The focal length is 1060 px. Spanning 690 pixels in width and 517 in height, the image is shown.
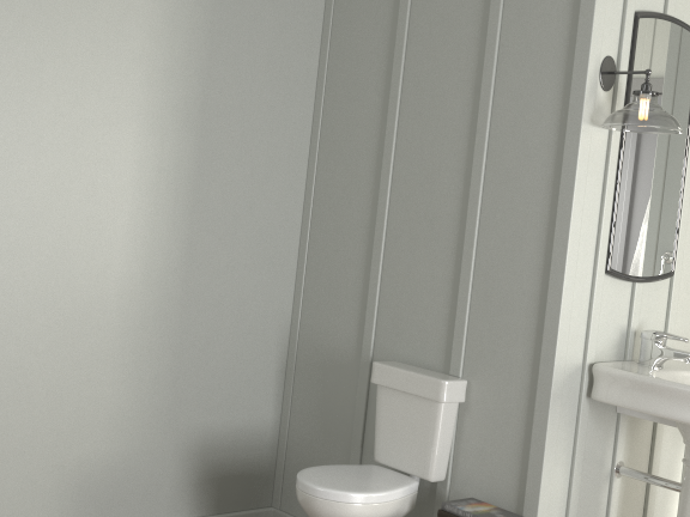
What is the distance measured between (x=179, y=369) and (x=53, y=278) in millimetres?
644

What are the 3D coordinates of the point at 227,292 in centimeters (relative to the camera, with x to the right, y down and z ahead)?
(-44, 13, 393)

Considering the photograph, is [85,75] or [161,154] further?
[161,154]

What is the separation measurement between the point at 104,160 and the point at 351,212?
98 centimetres

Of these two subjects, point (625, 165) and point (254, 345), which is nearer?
point (625, 165)

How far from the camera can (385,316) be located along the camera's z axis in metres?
3.86

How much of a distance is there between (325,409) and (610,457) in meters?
1.02

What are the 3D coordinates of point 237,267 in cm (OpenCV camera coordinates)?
(-40, 3, 396)

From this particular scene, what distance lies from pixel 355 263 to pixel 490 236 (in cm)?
61

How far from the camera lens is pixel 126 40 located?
348cm

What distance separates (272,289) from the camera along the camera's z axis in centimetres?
409

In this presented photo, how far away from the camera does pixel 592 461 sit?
3596 mm

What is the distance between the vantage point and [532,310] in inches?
135

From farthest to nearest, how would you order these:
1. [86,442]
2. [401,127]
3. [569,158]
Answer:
[401,127], [86,442], [569,158]

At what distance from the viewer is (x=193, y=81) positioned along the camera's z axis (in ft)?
12.2

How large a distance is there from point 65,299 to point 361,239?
1128 millimetres

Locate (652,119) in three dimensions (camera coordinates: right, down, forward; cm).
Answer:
(89, -41, 322)

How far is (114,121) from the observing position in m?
3.49

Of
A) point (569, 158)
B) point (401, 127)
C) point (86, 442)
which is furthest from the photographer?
point (401, 127)

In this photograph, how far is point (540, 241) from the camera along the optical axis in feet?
11.2

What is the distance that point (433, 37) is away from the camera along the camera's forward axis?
3.75 m

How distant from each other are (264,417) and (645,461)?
1.37 metres
